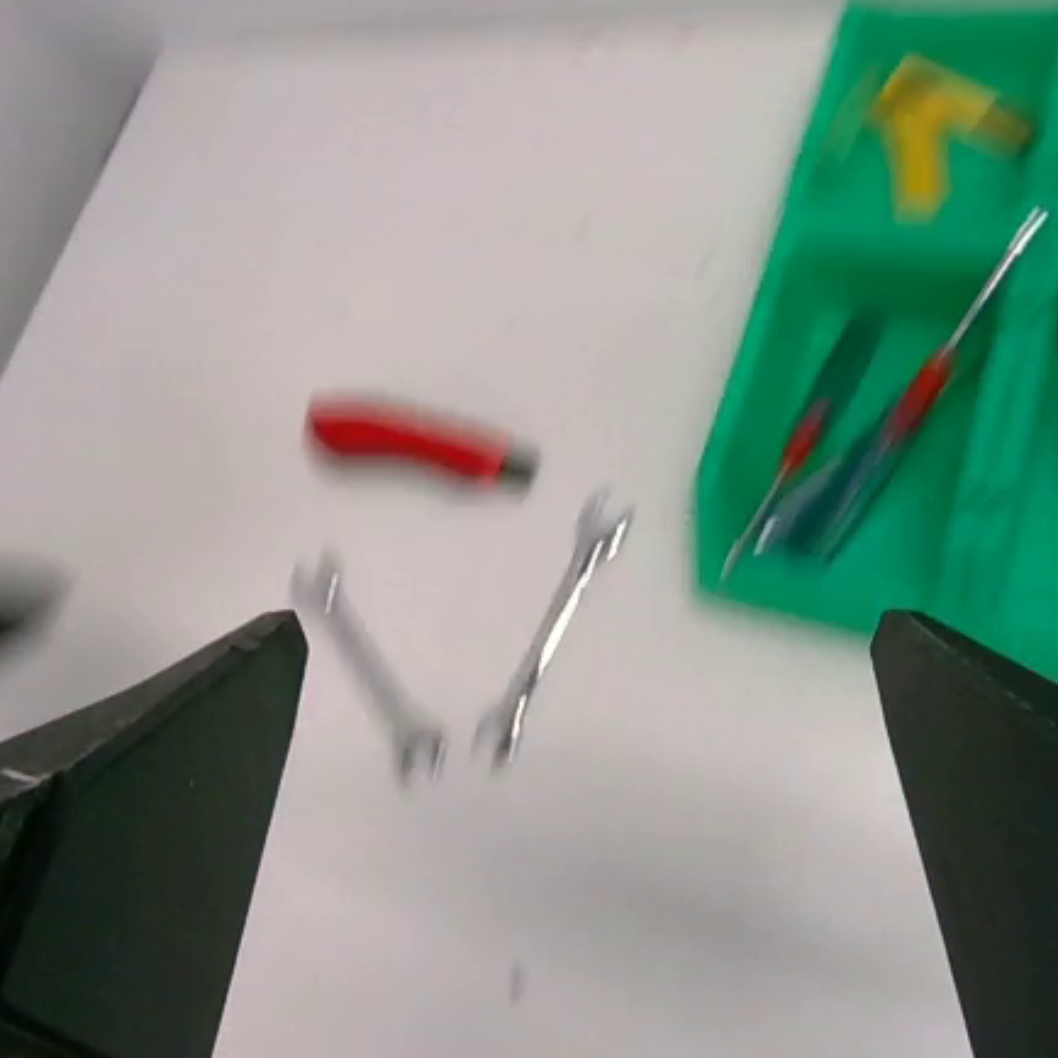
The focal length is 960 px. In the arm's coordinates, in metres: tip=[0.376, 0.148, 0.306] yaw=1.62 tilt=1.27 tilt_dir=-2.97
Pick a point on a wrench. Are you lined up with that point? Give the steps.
Wrench: at (600, 530)
Going straight down, the gripper lands at: (846, 799)
Offset right in the image ≈ -0.115 m
Offset up in the image ≈ 0.144 m
Image right, in the arm's axes = (cos(yaw), sin(yaw)) = (cos(1.62), sin(1.62)) = (-0.049, 0.999)
Image up, in the arm's axes = (-sin(yaw), cos(yaw)) = (-0.999, -0.049)
Move = offset right × image right + offset up × image up = -0.115 × (-0.049, 0.999) + 0.144 × (-0.999, -0.049) = (-0.138, -0.122) m
New position = tip + move = (0.376, 0.148) + (-0.138, -0.122) = (0.238, 0.026) m
Distance to move = √((-0.138)² + (-0.122)²) = 0.184 m
Lined up (within 0.02 m)? 0.184 ≥ 0.02, so no
